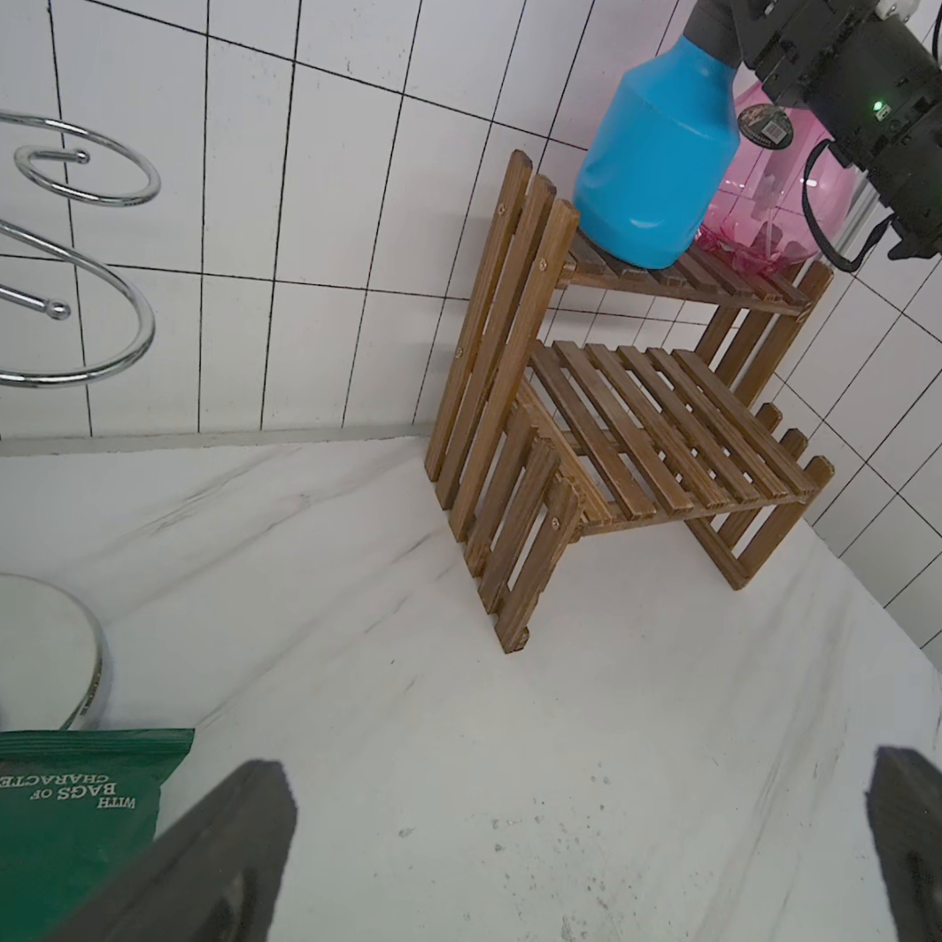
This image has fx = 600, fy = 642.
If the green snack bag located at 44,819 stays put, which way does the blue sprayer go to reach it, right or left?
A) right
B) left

B

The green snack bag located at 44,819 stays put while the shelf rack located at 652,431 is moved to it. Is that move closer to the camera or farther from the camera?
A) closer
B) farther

A

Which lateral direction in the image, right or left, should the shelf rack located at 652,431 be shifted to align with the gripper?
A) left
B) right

A

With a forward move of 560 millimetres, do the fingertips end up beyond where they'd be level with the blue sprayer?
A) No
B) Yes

B

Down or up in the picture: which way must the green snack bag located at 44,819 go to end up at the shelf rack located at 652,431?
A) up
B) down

A

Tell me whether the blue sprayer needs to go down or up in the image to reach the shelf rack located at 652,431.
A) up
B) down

B

